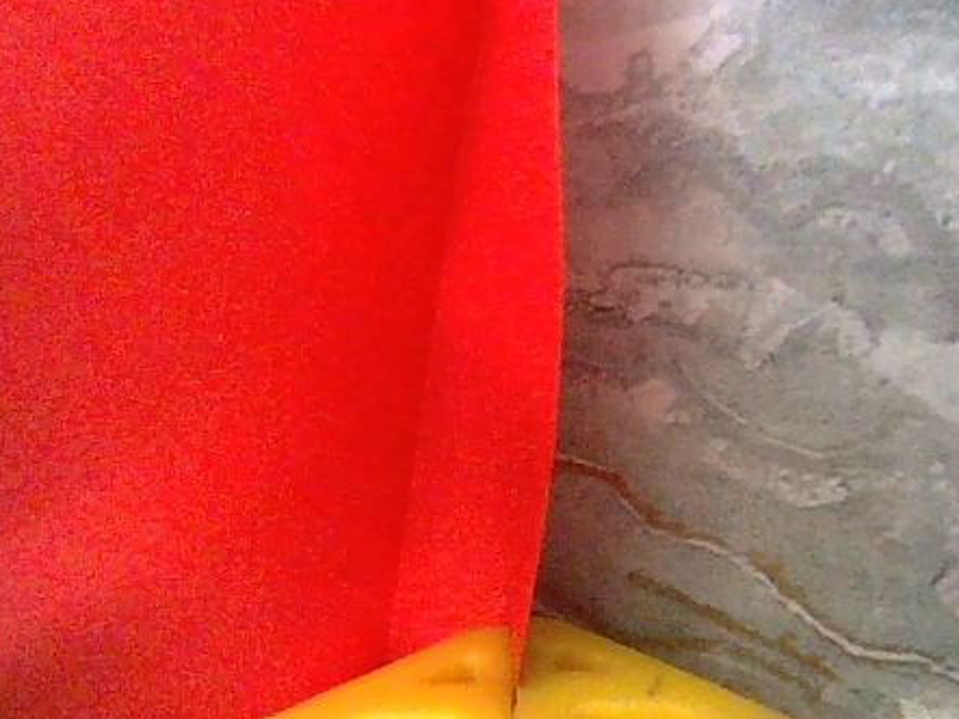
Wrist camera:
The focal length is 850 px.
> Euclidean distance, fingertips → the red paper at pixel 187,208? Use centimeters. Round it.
6
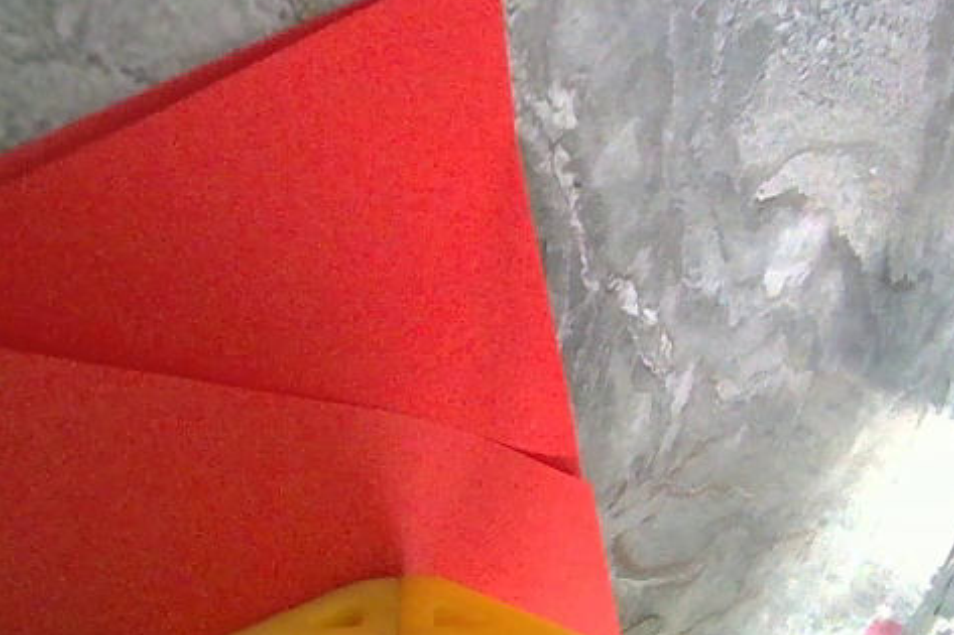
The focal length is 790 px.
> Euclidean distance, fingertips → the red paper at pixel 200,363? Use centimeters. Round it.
4
